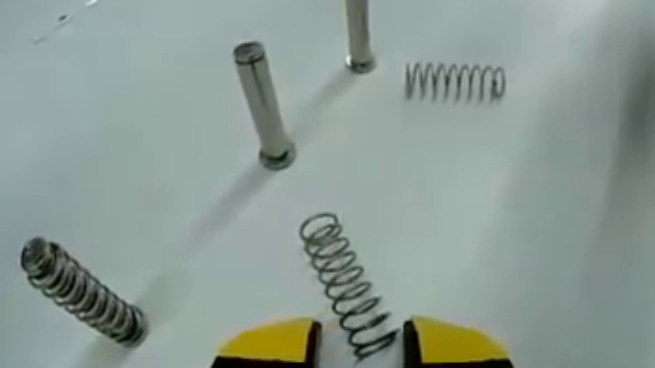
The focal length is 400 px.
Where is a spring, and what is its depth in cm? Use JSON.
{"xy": [346, 284], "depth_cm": 13.3}
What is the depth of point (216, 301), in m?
0.128
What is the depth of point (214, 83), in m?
0.218
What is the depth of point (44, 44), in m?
0.291
